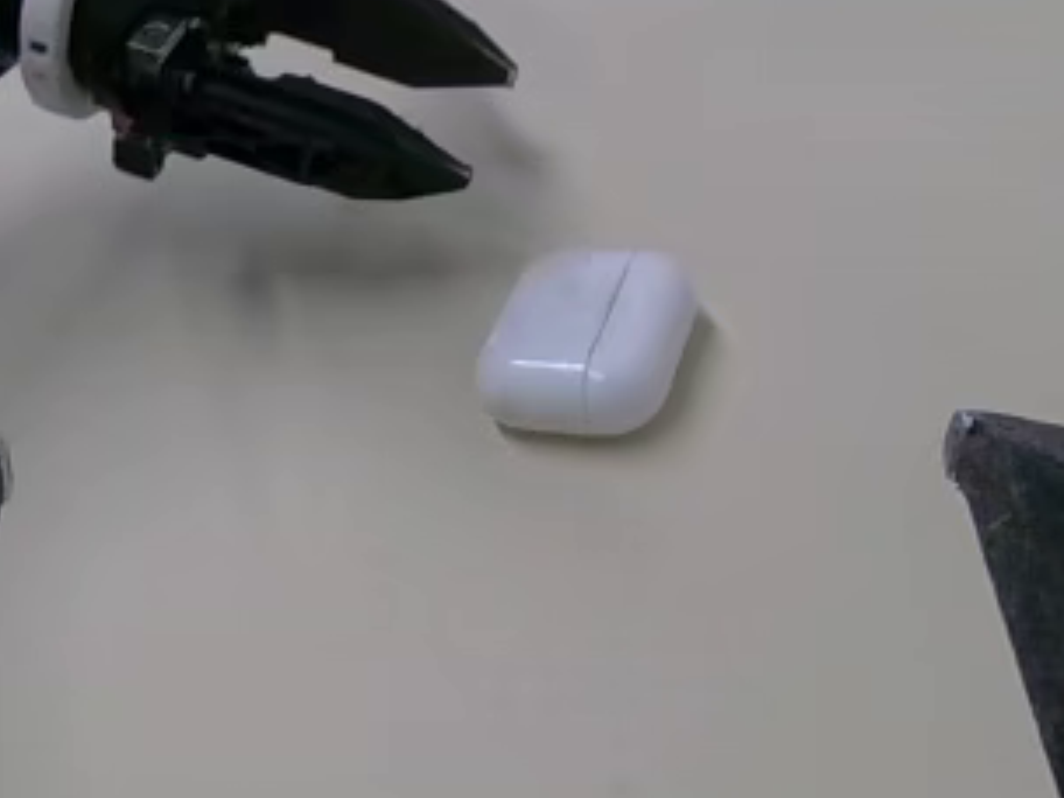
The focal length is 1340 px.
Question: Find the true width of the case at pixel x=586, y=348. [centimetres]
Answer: 4.6cm

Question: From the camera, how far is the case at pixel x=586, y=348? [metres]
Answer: 0.309m

